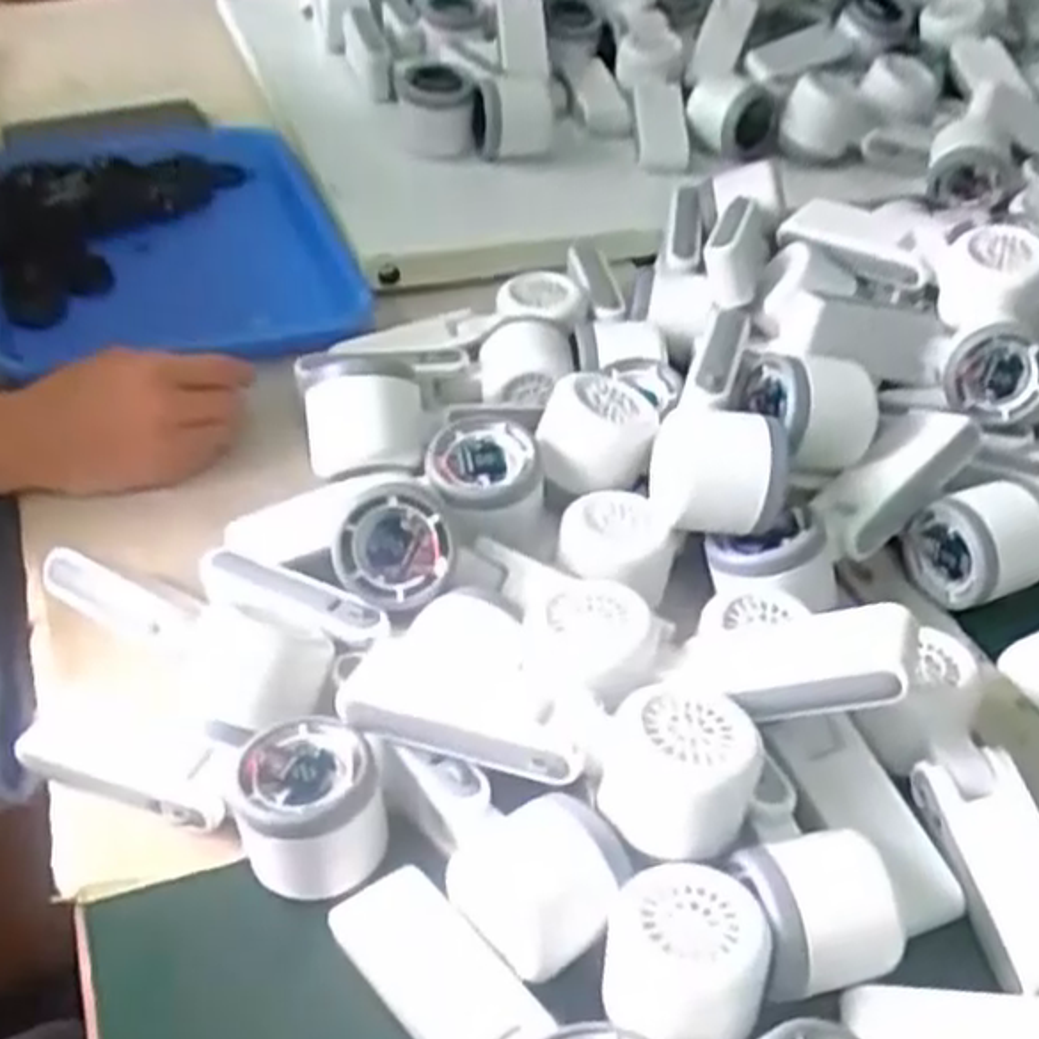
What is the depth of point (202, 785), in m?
0.478
